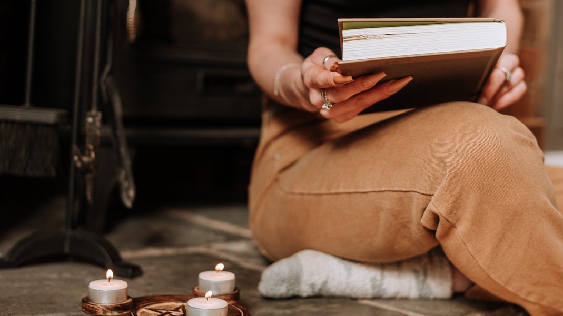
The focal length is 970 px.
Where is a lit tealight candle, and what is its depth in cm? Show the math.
Position in the image: (108, 290)
Edge pixels: (88, 292), (127, 288)
Size in pixels = √((127 - 88)² + (292 - 288)²) = 39 px
Real size ≈ 3.9 cm
Depth = focal length × real size / size in pixels = 970 × 3.9 / 39 = 97.0 cm
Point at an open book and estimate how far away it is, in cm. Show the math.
Position in the image: (424, 55)
Edge pixels: (343, 52), (497, 59)
Size in pixels = √((497 - 343)² + (59 - 52)²) = 154 px
Real size ≈ 14.7 cm
Depth = focal length × real size / size in pixels = 970 × 14.7 / 154 = 92.6 cm
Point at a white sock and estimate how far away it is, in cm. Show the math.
Position in the image: (358, 278)
Edge pixels: (262, 278), (451, 278)
Size in pixels = 451 - 262 = 189 px
Real size ≈ 22.1 cm
Depth = focal length × real size / size in pixels = 970 × 22.1 / 189 = 113.4 cm
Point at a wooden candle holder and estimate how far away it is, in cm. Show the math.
Position in the image: (153, 306)
Edge pixels: (81, 307), (247, 309)
Size in pixels = √((247 - 81)² + (309 - 307)²) = 166 px
Real size ≈ 17.0 cm
Depth = focal length × real size / size in pixels = 970 × 17.0 / 166 = 99.3 cm
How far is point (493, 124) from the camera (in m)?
0.993
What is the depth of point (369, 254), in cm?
110.7
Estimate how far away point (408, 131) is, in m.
1.044
